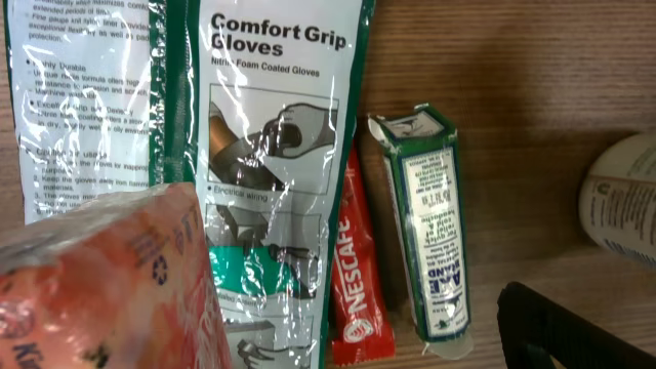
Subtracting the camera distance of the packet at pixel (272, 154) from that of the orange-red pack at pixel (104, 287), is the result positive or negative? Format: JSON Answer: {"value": "negative"}
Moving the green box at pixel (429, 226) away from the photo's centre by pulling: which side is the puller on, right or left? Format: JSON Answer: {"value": "right"}
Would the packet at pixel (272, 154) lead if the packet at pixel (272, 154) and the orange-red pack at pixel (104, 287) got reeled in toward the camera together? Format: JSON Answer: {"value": "no"}
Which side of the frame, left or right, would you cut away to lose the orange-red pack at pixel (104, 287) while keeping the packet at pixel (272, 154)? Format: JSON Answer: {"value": "left"}
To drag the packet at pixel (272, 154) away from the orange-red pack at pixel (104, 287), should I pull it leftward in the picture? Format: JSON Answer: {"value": "no"}
